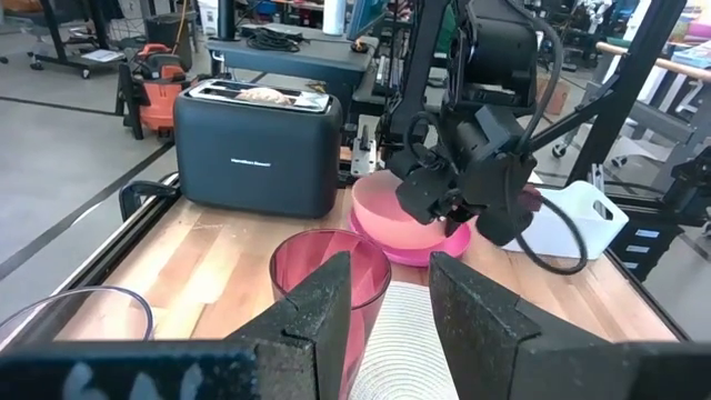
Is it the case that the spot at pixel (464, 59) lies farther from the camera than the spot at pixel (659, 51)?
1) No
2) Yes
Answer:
1) No
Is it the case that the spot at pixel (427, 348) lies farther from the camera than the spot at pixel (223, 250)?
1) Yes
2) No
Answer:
2) No
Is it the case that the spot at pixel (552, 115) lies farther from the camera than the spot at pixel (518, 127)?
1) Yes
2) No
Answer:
1) Yes
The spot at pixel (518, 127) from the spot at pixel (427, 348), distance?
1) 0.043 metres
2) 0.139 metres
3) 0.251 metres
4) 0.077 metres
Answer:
3) 0.251 metres
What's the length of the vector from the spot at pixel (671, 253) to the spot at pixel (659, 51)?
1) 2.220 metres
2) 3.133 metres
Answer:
1) 2.220 metres
